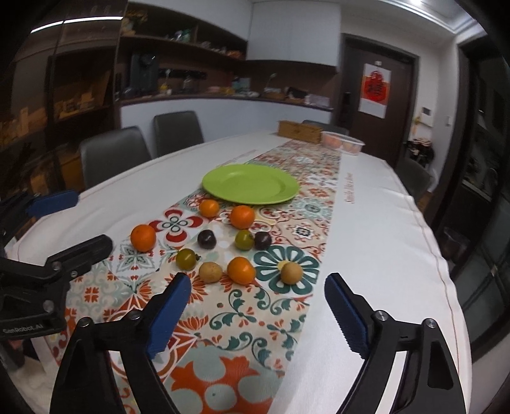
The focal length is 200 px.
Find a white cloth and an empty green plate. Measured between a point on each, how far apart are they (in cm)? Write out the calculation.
White cloth: at (382, 230), depth ~ 35.9 cm
Empty green plate: at (251, 183), depth ~ 46.5 cm
Offset in the image plane ~ 30.3 cm
Depth offset = 46.5 - 35.9 = 10.6 cm
Straight-line distance = sqrt(offset in the image plane**2 + depth offset**2) = sqrt(30.3**2 + 10.6**2) = 32.1 cm
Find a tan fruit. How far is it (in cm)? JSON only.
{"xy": [291, 272], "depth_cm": 22.6}
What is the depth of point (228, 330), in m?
0.18
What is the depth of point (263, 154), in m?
0.72
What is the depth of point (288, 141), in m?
1.01
